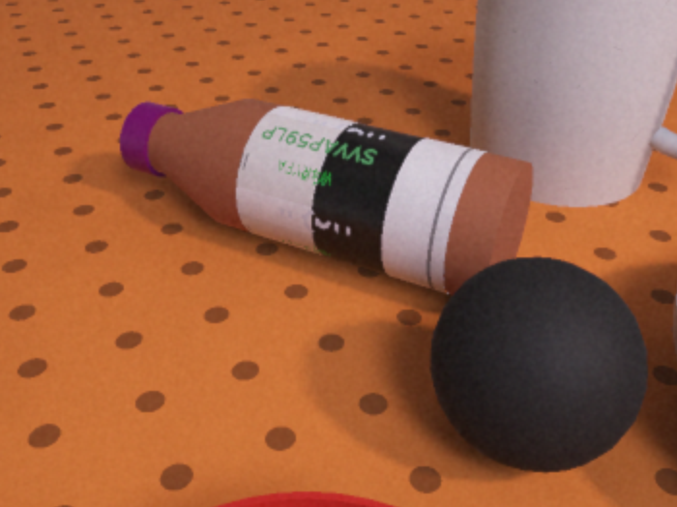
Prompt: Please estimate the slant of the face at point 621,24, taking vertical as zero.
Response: Around 1 deg

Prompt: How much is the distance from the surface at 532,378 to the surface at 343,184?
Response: Around 0.10 meters

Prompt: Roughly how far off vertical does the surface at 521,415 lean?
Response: Around 14 deg

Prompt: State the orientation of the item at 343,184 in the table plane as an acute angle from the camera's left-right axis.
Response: Around 28 deg

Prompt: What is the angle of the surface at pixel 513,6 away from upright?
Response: Around 1 deg

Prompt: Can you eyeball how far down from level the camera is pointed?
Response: Around 35 deg

